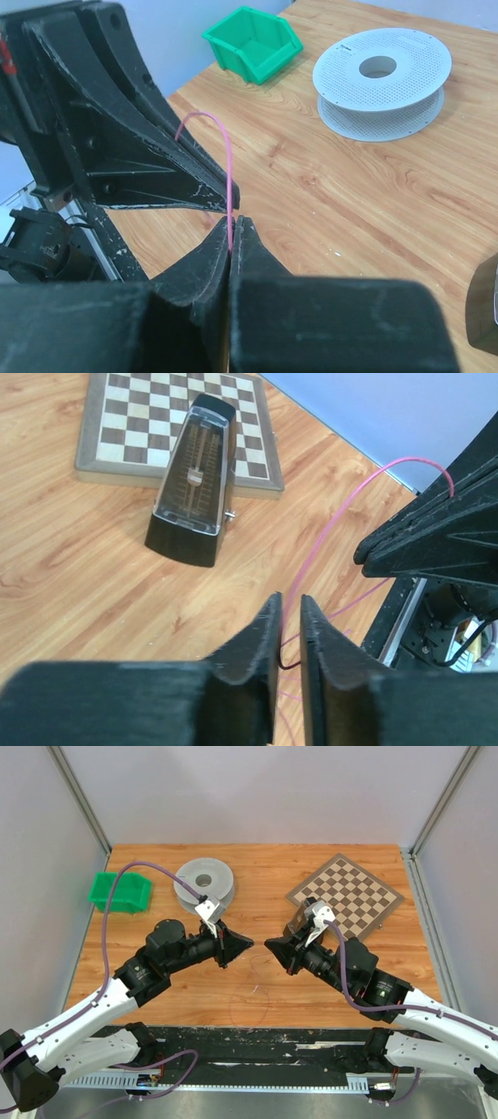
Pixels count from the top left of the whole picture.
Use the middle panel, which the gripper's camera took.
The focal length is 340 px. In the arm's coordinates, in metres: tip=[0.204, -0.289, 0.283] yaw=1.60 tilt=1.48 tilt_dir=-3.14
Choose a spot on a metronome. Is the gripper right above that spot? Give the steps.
Metronome: at (192, 482)
Where the gripper would land: (212, 709)
Error right in the picture: about -0.064 m
Error up in the picture: about 0.192 m
Picture right, in the arm's axes = (cos(yaw), sin(yaw)) = (cos(1.60), sin(1.60)) = (-0.029, 1.000)
Picture up, in the arm's axes = (-sin(yaw), cos(yaw)) = (-1.000, -0.029)
Move = error right * picture right + error up * picture up = -0.064 * (-0.029, 1.000) + 0.192 * (-1.000, -0.029) = (-0.190, -0.070) m
New position = tip + move = (0.204, -0.289) + (-0.190, -0.070) = (0.014, -0.359) m
Distance to move = sqrt((-0.190)^2 + (-0.070)^2) = 0.202 m
Lined up (within 0.02 m)? 0.202 >= 0.02, so no
